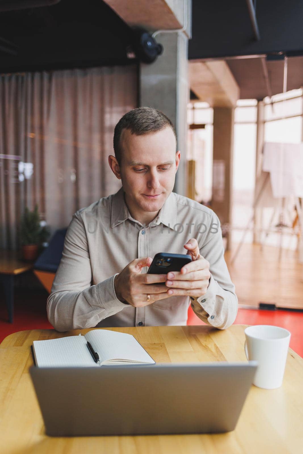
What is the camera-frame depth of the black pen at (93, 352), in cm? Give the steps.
Opposite edges: (87, 341), (98, 362)
True size parallel to the image plane ≈ 6.8 cm
Size in the image = √((98 − 87)² + (362 − 341)²) = 24 px
Focal length ≈ 390 px
Distance = focal length × true size / size in the image = 390 × 6.8 / 24 = 110.5 cm
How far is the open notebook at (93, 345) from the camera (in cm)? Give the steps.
Opposite edges: (33, 350), (142, 346)
True size parallel to the image plane ≈ 31.7 cm
Size in the image = √((142 − 33)² + (350 − 346)²) = 109 px
Distance = focal length × true size / size in the image = 390 × 31.7 / 109 = 113.4 cm
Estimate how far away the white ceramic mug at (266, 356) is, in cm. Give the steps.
Opposite edges: (267, 325), (267, 389)
True size parallel to the image plane ≈ 16.4 cm
Size in the image = 389 − 325 = 64 px
Distance = focal length × true size / size in the image = 390 × 16.4 / 64 = 99.9 cm
